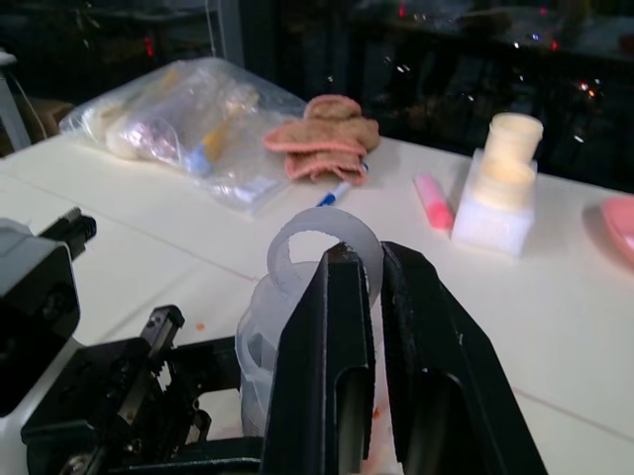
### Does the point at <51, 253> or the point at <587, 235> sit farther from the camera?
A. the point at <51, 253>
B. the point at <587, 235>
B

